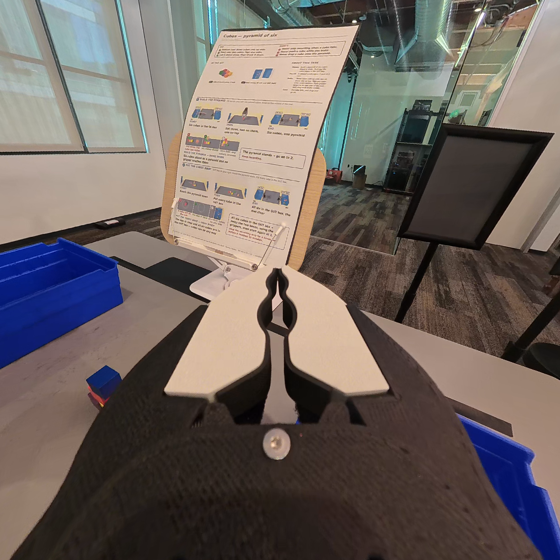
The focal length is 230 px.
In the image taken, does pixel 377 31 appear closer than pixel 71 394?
No

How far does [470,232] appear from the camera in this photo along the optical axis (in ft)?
2.32

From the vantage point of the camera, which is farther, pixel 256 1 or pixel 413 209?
pixel 256 1

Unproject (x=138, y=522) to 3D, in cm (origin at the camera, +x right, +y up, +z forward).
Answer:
(-2.4, -4.1, 4.0)

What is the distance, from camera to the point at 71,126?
7.650ft

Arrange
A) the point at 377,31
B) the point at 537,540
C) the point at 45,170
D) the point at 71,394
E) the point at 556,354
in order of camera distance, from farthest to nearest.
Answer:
the point at 377,31, the point at 45,170, the point at 556,354, the point at 71,394, the point at 537,540

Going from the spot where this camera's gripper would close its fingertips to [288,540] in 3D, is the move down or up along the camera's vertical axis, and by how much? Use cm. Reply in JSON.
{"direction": "down", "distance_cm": 4.9}

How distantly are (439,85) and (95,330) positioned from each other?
678.2 cm

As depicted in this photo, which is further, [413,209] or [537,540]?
[413,209]

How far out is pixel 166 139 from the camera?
3073 millimetres

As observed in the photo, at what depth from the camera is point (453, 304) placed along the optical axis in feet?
6.19

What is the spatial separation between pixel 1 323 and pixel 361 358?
51.9cm

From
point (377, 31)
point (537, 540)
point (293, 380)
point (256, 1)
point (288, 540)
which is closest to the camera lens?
point (288, 540)

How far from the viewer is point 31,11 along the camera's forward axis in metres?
1.91

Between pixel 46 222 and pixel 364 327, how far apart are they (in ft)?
10.79

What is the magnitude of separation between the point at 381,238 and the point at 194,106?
302.6 cm

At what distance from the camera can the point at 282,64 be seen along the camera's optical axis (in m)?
0.42

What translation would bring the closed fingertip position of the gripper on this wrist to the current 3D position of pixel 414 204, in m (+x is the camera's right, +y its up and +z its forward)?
(0.402, 0.221, 0.557)

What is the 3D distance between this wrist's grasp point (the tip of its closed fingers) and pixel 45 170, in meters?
3.19

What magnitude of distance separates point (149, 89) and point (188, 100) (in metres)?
0.44

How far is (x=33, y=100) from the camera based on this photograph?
6.760 feet

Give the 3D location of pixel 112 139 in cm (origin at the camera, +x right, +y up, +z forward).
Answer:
(-191.2, 159.7, 267.7)

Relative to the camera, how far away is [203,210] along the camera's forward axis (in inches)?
18.69

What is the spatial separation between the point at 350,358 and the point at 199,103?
56.7 cm

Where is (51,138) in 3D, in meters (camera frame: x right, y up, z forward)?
(-2.164, 1.343, 2.227)

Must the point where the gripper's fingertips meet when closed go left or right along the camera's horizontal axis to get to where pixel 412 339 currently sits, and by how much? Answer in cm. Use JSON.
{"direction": "right", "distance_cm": 28.3}

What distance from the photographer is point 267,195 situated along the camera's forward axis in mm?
419
